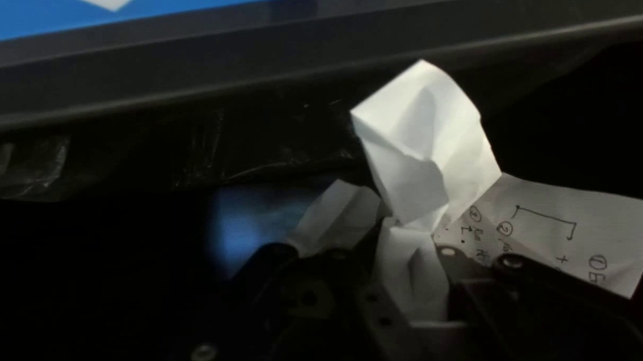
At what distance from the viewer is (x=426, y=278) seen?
0.115m

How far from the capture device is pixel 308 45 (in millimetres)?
112

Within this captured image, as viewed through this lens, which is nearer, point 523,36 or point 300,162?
point 523,36

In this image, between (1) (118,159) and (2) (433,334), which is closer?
(2) (433,334)

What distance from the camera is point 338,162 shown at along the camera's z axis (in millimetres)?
508

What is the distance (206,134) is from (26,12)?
1.286 feet

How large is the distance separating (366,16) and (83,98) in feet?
0.279

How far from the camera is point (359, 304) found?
90 mm

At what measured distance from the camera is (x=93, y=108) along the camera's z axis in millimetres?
113

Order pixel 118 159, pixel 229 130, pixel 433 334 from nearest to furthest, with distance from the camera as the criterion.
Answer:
pixel 433 334
pixel 118 159
pixel 229 130

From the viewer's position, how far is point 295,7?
4.44 inches

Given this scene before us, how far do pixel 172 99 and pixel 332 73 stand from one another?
0.156 ft

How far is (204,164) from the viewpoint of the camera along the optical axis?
1.638 ft

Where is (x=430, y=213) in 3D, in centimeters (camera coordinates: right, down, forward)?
(3.6, 1.1, 12.8)

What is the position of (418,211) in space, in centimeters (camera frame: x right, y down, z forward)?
(3.3, 1.0, 13.0)

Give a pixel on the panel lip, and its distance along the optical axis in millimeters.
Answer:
(221, 69), 112 millimeters

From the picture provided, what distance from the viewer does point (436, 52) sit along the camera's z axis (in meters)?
0.113

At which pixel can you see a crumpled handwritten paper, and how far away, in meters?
(425,153), 0.123 meters

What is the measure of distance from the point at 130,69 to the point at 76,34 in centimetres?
1.9
